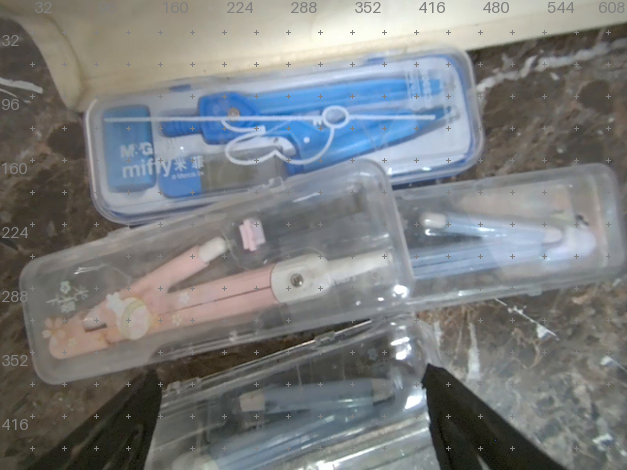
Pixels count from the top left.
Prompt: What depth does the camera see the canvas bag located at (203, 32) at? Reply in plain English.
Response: Approximately 0.095 m.

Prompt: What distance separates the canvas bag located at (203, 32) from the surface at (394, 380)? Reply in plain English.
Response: Approximately 0.147 m.

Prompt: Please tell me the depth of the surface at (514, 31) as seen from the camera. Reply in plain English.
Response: I'd say 0.126 m.

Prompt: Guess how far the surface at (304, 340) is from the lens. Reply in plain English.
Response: I'd say 0.114 m.

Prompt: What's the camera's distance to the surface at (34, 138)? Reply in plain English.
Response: Close to 0.107 m.

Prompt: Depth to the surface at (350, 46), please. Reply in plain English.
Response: I'd say 0.112 m.

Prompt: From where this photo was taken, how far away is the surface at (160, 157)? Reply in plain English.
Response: That's 0.099 m.

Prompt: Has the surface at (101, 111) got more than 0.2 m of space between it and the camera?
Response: Nope

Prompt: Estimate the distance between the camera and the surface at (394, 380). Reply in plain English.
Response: Approximately 0.110 m.

